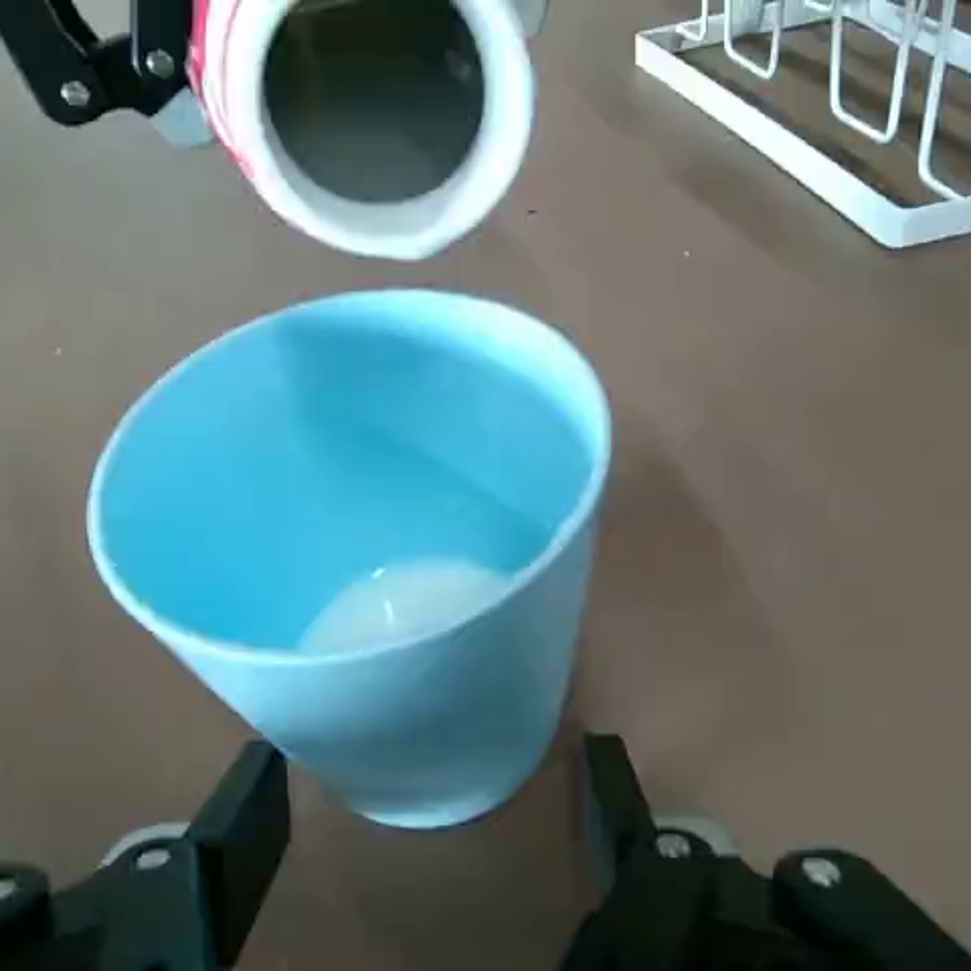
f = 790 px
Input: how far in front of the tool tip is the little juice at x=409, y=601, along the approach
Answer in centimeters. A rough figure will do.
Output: 2 centimeters.
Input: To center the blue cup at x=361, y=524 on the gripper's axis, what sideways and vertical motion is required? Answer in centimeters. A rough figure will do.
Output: Shift 2 centimeters left and 5 centimeters up.
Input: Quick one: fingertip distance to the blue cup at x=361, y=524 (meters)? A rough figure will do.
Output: 0.05 meters.
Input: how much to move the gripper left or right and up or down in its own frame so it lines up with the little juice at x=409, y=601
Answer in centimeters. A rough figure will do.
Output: 1 centimeter left and 3 centimeters up.
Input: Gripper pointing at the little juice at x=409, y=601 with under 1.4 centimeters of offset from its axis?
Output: No.
